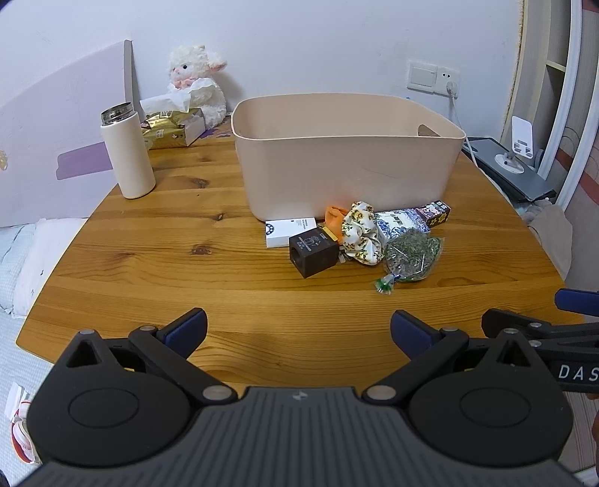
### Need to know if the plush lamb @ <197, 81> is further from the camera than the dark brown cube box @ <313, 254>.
yep

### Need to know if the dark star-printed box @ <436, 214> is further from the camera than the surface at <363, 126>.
nope

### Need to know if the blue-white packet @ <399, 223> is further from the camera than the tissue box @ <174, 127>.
nope

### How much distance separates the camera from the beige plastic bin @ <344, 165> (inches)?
11.0 in

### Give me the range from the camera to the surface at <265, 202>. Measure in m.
0.307 m

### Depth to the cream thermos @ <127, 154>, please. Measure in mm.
347 mm

